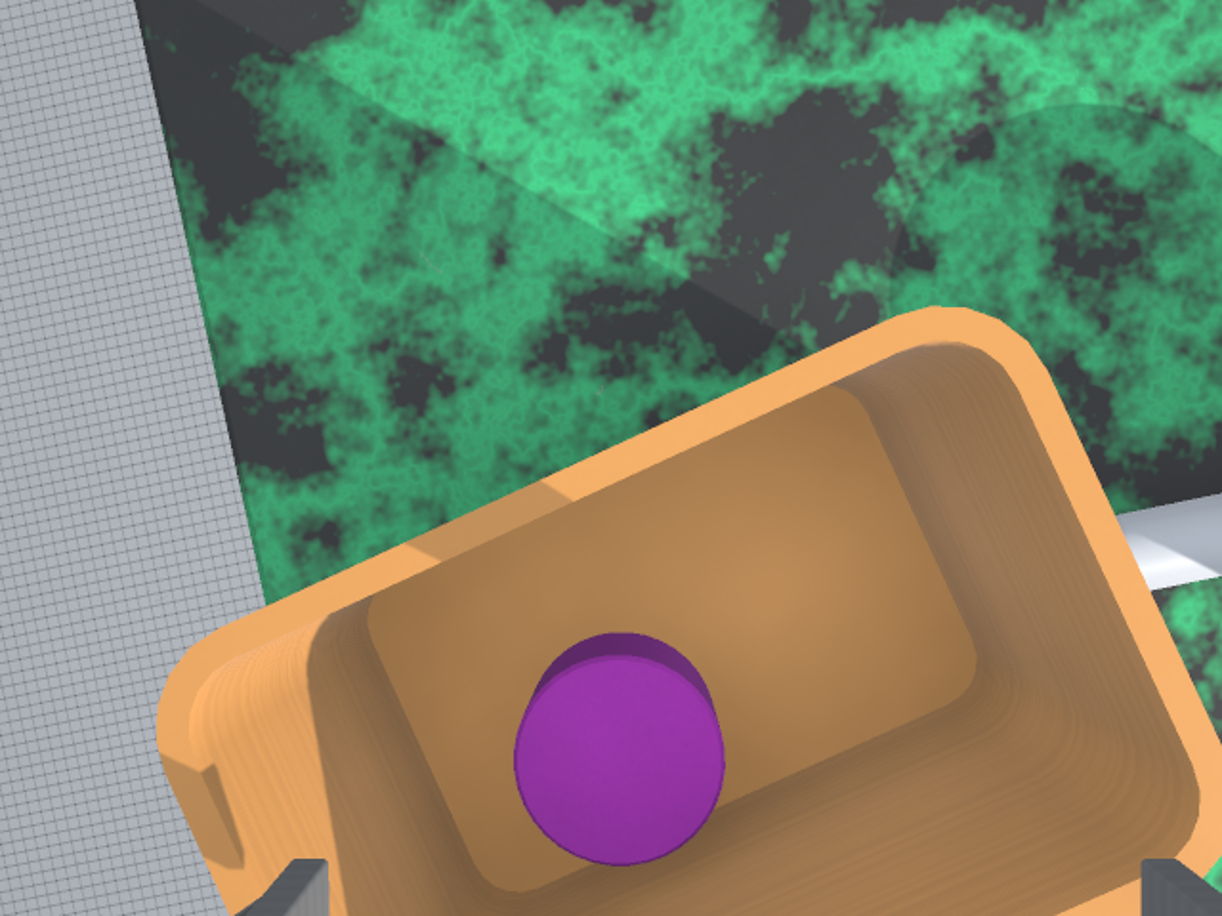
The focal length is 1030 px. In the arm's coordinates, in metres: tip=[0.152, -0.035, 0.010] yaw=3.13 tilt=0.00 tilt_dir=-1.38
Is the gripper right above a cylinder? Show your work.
Cylinder: at (619, 750)
Going straight down, the gripper lands at: (699, 741)
Error right in the image ≈ -0.015 m
Error up in the image ≈ -0.001 m
Image right, in the arm's axes = (cos(yaw), sin(yaw)) = (cos(3.13), sin(3.13)) = (-1.000, 0.012)
Image up, in the arm's axes = (-sin(yaw), cos(yaw)) = (-0.012, -1.000)
Move = error right · image right + error up · image up = -0.015 · (-1.000, 0.012) + (-0.001) · (-0.012, -1.000) = (0.015, 0.001) m
New position = tip + move = (0.152, -0.035) + (0.015, 0.001) = (0.167, -0.034) m
Length of the move = √(0.015² + 0.001²) = 0.015 m
Lined up (within 0.02 m)? 0.015 < 0.02, so yes
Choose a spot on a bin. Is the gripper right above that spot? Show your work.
Bin: at (829, 636)
Going straight down, the gripper lands at: (699, 741)
Error right in the image ≈ 0.029 m
Error up in the image ≈ 0.014 m
Image right, in the arm's axes = (cos(yaw), sin(yaw)) = (cos(3.13), sin(3.13)) = (-1.000, 0.012)
Image up, in the arm's axes = (-sin(yaw), cos(yaw)) = (-0.012, -1.000)
Move = error right · image right + error up · image up = 0.029 · (-1.000, 0.012) + 0.014 · (-0.012, -1.000) = (-0.029, -0.014) m
New position = tip + move = (0.152, -0.035) + (-0.029, -0.014) = (0.123, -0.049) m
Length of the move = √((-0.029)² + (-0.014)²) = 0.032 m
Lined up (within 0.02 m)? 0.032 ≥ 0.02, so no
